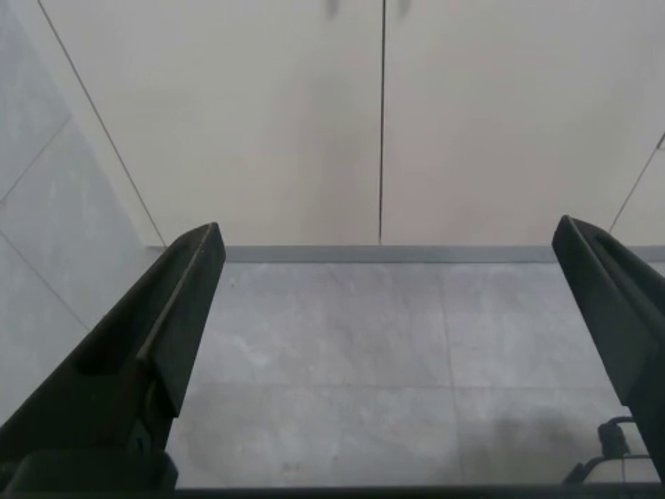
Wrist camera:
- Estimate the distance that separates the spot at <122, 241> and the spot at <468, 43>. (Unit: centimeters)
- 66.8 cm
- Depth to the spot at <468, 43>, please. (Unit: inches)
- 22.4 in
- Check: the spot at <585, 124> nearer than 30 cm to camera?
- no
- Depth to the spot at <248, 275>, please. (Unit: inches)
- 40.7 in
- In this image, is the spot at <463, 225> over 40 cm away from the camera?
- yes
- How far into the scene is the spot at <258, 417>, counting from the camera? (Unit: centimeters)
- 82.0 cm
